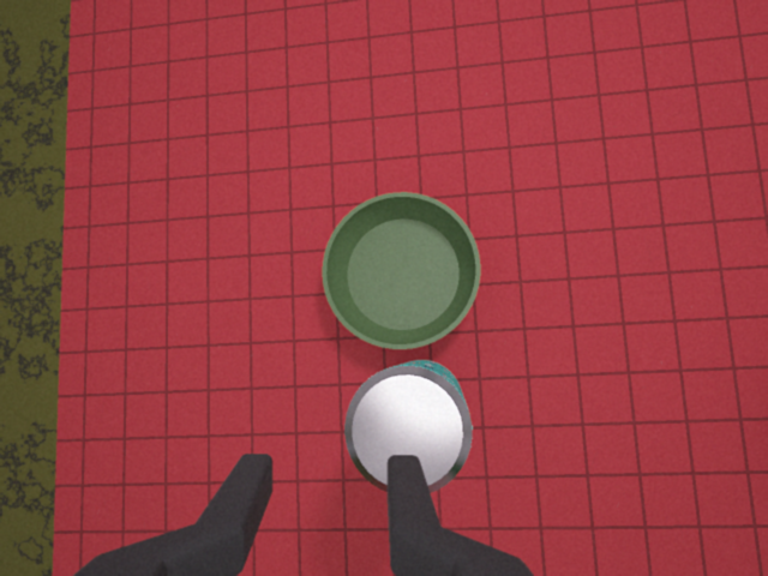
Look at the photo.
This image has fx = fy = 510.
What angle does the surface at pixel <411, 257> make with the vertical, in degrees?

About 90 deg.

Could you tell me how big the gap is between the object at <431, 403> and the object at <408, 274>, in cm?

About 0.8 cm.

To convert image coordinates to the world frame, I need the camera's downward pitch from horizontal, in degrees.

About 80 deg.

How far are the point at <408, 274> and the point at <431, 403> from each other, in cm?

About 14.8 cm.

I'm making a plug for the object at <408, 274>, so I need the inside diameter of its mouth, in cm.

About 9.5 cm.

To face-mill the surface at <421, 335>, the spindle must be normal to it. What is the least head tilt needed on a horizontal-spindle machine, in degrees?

About 27 deg.

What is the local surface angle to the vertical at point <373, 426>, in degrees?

About 90 deg.

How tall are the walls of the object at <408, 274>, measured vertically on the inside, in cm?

About 2.0 cm.

